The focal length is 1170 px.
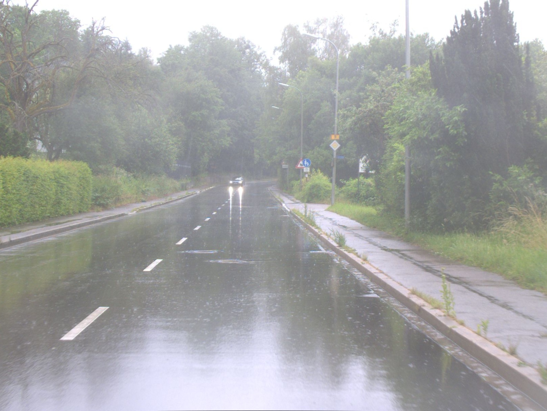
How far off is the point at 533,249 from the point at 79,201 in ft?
97.0

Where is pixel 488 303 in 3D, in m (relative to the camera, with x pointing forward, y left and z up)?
(14.07, -2.57, -1.17)

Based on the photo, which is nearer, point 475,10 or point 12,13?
point 475,10

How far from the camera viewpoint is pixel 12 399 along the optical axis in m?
8.12

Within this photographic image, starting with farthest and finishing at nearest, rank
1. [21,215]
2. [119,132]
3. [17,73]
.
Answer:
[119,132] > [17,73] > [21,215]

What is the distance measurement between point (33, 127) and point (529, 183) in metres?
38.9

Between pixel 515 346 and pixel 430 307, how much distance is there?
135 inches

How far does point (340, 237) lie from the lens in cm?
3022

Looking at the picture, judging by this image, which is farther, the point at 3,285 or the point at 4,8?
the point at 4,8

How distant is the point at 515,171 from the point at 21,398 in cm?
1937

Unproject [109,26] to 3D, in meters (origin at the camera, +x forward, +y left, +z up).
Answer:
(61.91, 8.69, 9.42)

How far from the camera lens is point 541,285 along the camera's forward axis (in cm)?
1643

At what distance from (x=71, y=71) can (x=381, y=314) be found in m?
30.5

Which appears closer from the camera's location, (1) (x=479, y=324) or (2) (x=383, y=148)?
(1) (x=479, y=324)

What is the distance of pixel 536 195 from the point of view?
2521 centimetres

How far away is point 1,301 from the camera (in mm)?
32694

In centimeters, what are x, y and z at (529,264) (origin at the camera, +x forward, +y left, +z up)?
(1728, -376, -86)

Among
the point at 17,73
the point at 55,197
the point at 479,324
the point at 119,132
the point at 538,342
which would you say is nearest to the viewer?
the point at 538,342

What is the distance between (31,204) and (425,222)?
1357cm

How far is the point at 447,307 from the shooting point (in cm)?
1339

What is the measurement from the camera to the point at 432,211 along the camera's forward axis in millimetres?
30953

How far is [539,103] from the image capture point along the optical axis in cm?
2600

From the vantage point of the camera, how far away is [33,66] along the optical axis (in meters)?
58.8
